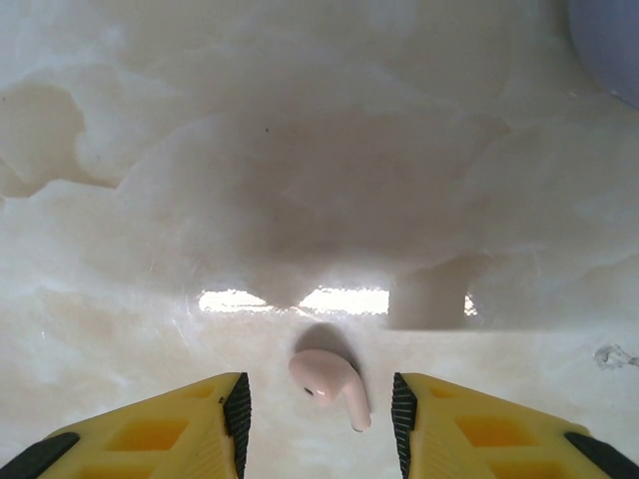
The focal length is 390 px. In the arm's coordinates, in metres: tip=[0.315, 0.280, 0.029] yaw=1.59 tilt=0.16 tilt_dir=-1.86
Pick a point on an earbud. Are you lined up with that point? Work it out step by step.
Earbud: at (324, 374)
Spot straight below the gripper: (332, 342)
Offset right in the image ≈ -0.001 m
Offset up in the image ≈ -0.008 m
Image right, in the arm's axes = (cos(yaw), sin(yaw)) = (cos(1.59), sin(1.59)) = (-0.019, 1.000)
Image up, in the arm's axes = (-sin(yaw), cos(yaw)) = (-1.000, -0.019)
Move = offset right × image right + offset up × image up = -0.001 × (-0.019, 1.000) + (-0.008) × (-1.000, -0.019) = (0.008, -0.001) m
Target = tip + move = (0.315, 0.280) + (0.008, -0.001) = (0.323, 0.279) m
Distance to move = √(0.008² + (-0.001)²) = 0.008 m
Lined up (within 0.02 m)? 0.008 < 0.02, so yes
